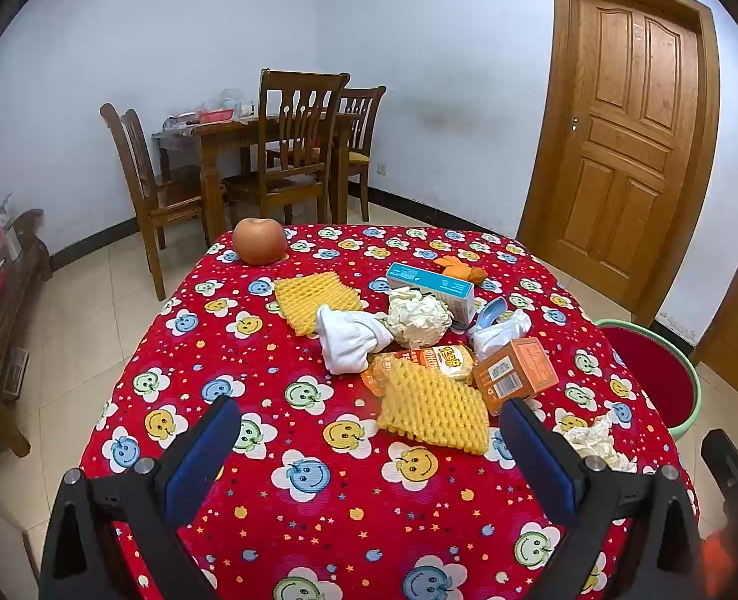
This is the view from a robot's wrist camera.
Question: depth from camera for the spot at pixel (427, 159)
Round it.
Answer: about 1.9m

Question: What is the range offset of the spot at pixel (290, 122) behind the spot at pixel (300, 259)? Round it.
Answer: about 0.6m

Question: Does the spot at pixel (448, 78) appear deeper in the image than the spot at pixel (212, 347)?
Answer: yes

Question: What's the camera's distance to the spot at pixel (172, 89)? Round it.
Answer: about 1.5m

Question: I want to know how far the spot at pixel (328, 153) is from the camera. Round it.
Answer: about 1.3m

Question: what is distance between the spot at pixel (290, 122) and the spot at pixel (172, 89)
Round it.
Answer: about 1.4m

